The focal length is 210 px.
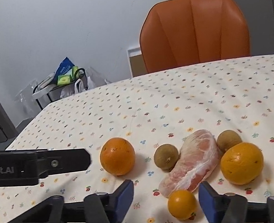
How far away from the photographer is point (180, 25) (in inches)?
34.19

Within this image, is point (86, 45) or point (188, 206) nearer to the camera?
point (188, 206)

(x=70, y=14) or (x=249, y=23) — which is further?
(x=70, y=14)

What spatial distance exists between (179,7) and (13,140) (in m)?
2.673

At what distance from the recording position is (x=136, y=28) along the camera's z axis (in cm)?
175.9

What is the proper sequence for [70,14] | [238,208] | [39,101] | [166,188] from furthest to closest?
[39,101] → [70,14] → [166,188] → [238,208]

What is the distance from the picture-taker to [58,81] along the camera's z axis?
1.950 meters

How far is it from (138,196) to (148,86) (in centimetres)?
26.7

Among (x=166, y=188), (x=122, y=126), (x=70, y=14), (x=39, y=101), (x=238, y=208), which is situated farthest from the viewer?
(x=39, y=101)

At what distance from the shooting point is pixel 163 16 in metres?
0.874

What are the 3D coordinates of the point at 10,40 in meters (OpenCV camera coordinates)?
(-1.519, -0.875, 2.023)

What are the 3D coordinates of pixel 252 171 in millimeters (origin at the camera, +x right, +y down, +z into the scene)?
(94, 48, 145)

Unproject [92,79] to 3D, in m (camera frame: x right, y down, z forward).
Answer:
(-0.392, -0.285, 1.782)

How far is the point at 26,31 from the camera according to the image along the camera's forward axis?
1942 mm

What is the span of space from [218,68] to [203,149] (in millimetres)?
263

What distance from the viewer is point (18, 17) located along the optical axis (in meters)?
1.858

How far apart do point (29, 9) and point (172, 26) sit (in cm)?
176.1

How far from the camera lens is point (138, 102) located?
1.239ft

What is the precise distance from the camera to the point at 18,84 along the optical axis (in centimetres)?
233.6

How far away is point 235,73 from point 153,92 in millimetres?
160

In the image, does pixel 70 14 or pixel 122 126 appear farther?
pixel 70 14

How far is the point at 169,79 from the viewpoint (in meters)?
0.426
